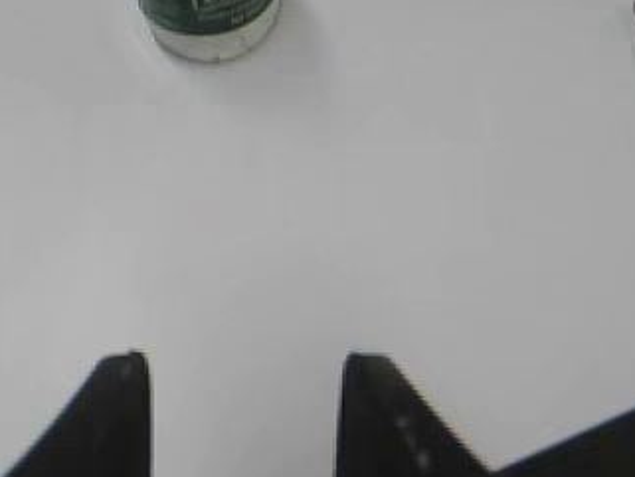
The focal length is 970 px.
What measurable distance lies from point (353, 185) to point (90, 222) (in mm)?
109

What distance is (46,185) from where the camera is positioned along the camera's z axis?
39.5 cm

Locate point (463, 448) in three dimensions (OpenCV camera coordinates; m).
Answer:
(0.014, 0.020, 0.096)

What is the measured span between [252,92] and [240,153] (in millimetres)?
29

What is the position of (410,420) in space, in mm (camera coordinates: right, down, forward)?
(9, 18, 102)

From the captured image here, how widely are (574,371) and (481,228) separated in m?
0.063

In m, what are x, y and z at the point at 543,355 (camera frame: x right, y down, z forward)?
(0.084, 0.043, 0.381)

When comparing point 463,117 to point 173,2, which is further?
point 463,117

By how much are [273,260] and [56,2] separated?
157 mm

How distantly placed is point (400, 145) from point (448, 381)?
98mm

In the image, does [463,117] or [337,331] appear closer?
[337,331]

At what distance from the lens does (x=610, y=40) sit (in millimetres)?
430

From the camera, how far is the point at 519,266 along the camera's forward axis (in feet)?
1.288

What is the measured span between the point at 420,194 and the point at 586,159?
0.070 meters

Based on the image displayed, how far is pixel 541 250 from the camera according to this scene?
39.5cm

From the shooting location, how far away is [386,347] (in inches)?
14.91

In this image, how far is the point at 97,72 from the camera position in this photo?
1.359 ft

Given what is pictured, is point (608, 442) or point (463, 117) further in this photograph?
point (463, 117)

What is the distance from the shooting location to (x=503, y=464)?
1.204 feet

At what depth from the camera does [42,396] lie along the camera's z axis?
14.39 inches

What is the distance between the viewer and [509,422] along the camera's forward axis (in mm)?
372
